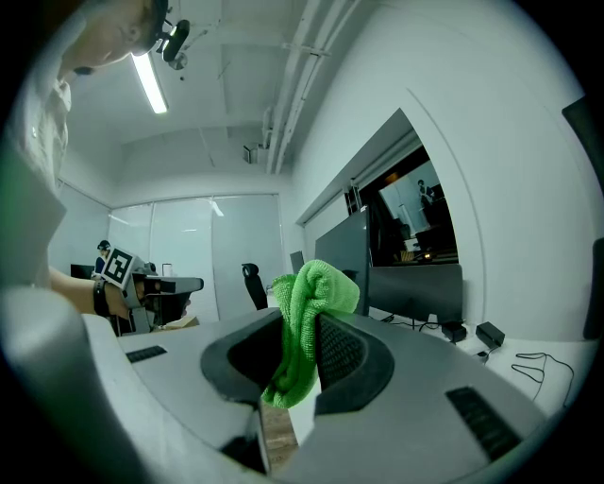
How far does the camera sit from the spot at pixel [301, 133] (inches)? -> approximately 77.0 inches
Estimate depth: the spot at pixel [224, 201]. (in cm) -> approximately 218.9 centimeters
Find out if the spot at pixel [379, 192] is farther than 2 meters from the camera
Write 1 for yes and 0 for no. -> 0
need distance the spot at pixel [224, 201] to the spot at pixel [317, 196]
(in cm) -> approximately 162.4 centimeters
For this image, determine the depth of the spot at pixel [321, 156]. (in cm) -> approximately 139.7 centimeters
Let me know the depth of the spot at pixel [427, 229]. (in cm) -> approximately 78.8 centimeters
